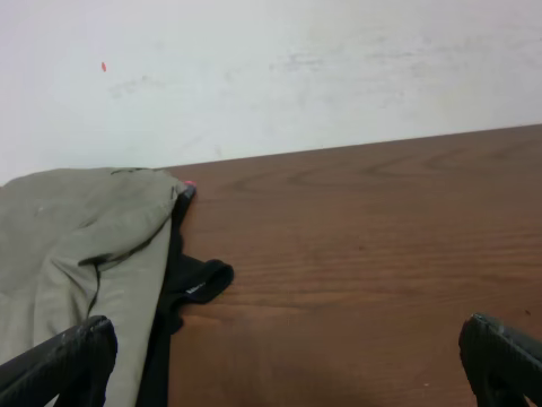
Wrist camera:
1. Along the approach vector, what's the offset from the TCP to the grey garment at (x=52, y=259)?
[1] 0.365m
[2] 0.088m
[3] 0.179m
[3] 0.179m
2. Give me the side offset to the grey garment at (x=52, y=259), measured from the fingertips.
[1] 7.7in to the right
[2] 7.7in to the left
[2] 7.7in to the left
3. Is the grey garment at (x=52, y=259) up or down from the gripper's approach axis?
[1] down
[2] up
[1] down
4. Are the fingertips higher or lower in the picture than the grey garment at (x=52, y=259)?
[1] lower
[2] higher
[1] lower
